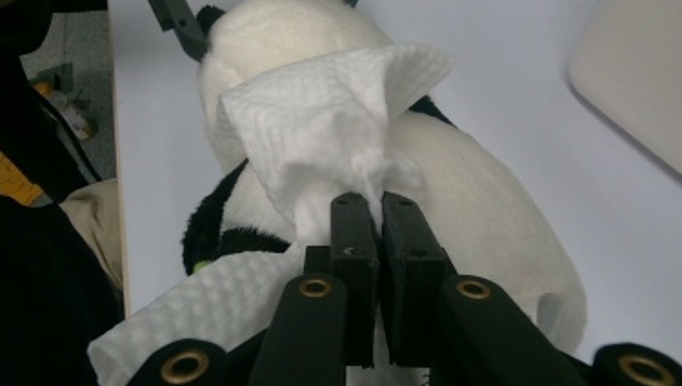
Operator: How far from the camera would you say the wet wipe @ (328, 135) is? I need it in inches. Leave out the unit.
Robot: 4.6
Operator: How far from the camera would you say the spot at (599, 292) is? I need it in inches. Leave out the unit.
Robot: 9.1
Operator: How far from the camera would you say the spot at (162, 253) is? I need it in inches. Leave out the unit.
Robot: 10.2
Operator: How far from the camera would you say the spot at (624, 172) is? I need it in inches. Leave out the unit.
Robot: 10.5
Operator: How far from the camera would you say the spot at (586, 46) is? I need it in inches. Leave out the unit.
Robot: 10.6
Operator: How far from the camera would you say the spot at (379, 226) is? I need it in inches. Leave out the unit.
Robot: 4.1
